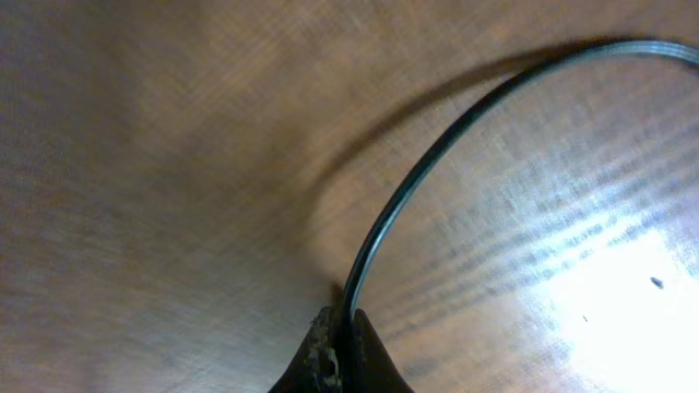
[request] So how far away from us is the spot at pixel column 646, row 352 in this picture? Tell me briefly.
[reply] 9.7 cm or so.
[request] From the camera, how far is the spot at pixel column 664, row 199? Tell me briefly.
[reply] I'd estimate 8.9 cm.
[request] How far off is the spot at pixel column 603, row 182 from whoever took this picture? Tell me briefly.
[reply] Somewhere near 9.0 cm.
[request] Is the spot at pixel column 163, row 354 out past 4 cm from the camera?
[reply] yes
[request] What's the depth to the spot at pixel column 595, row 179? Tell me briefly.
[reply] Depth: 9.0 cm.
